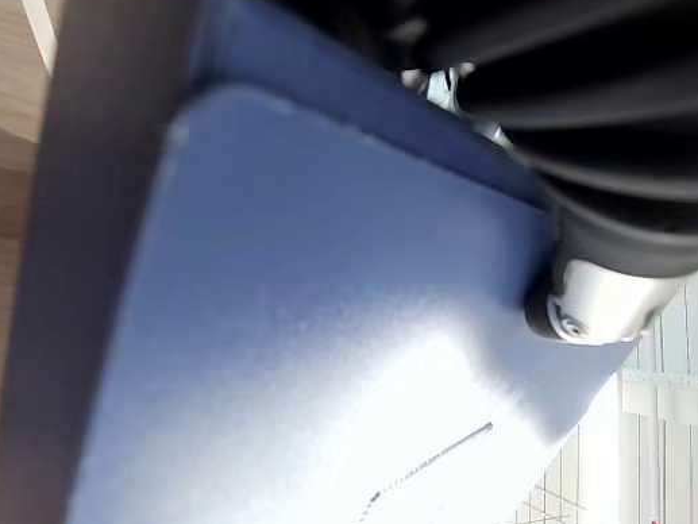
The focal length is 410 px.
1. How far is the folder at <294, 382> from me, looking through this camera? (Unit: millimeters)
I'd estimate 68mm.
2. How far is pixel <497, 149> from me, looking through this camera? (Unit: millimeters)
I'd estimate 78mm.
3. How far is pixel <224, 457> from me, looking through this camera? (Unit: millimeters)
I'd estimate 66mm.
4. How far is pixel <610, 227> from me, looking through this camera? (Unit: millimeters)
I'd estimate 79mm.
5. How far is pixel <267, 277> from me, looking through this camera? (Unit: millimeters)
I'd estimate 63mm.
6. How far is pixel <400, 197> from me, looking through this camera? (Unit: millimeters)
I'd estimate 67mm.
